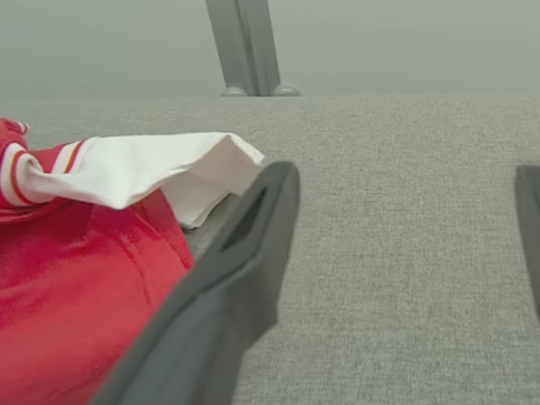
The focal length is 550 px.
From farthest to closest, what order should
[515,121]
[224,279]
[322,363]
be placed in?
[515,121] → [322,363] → [224,279]

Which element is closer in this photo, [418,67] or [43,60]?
[418,67]

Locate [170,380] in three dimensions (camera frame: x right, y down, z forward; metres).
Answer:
(-0.011, 0.021, 0.072)

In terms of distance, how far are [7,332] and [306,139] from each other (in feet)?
0.637

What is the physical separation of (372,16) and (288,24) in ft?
0.358

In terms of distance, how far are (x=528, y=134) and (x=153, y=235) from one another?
23.5 centimetres

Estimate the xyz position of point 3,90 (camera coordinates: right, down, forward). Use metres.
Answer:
(-0.371, -0.162, 0.844)

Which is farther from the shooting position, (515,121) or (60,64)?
(60,64)

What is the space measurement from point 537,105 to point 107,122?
318 millimetres

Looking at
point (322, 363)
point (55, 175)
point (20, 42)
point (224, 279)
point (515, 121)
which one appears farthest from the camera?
point (20, 42)

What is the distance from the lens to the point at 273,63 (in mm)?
736

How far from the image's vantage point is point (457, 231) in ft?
0.885

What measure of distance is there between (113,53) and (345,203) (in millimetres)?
571

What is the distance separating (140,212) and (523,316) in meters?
0.186

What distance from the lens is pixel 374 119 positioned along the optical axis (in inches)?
15.03

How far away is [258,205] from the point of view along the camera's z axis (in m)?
0.099

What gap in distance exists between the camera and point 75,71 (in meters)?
0.803

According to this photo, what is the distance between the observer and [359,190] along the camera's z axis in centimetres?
30.8

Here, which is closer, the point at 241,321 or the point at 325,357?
the point at 241,321

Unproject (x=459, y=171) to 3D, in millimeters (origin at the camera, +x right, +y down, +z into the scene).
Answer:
(110, -17, 309)

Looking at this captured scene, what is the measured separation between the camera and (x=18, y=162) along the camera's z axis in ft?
0.879

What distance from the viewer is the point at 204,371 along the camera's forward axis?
74mm

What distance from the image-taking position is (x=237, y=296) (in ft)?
0.278
